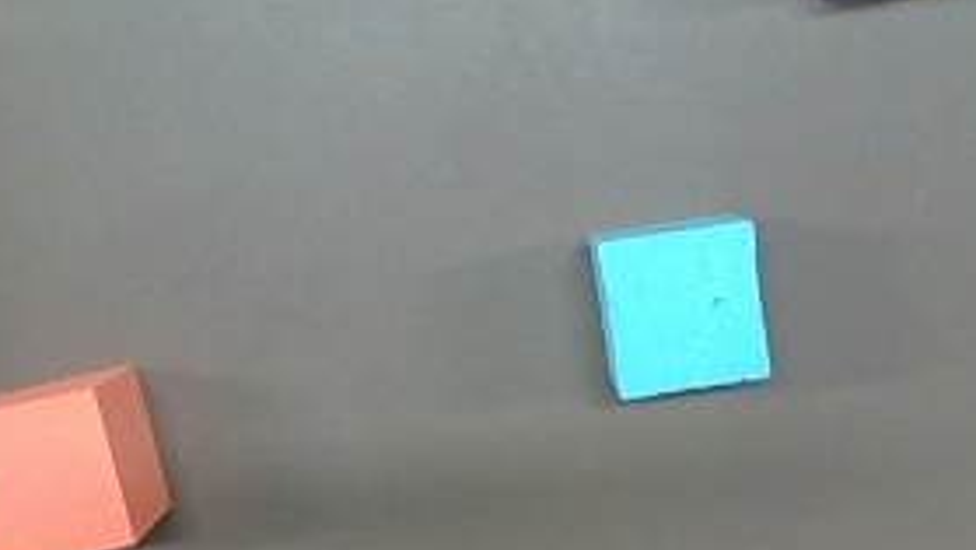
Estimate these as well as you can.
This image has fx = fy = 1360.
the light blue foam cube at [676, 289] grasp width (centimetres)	5.8
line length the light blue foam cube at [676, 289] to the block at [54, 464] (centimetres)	24.2
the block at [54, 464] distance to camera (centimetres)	50.9
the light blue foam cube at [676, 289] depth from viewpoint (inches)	19.7
